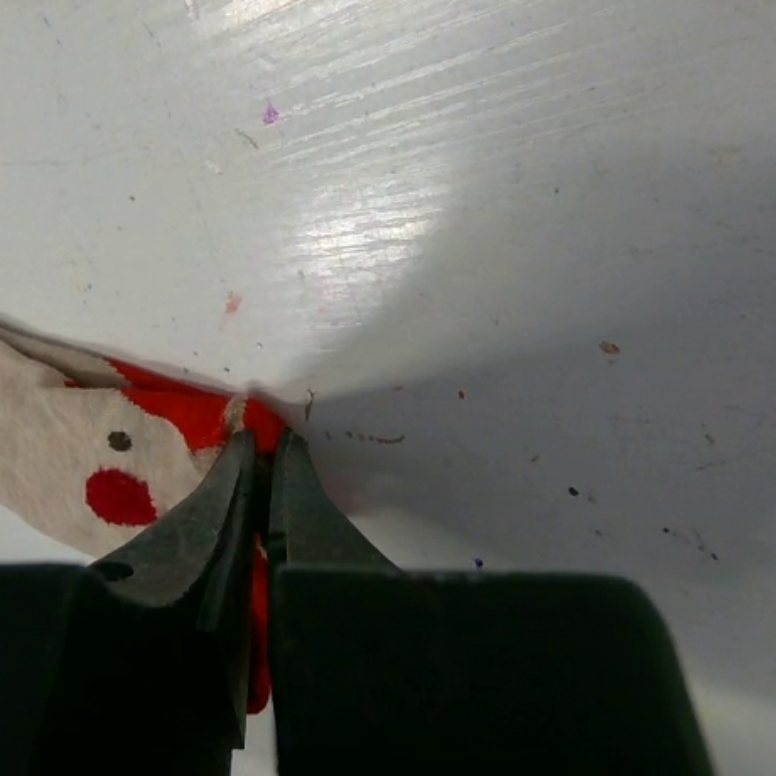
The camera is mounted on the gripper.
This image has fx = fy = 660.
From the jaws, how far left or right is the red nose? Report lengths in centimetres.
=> left by 4.5
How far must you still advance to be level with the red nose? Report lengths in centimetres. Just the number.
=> 1.1
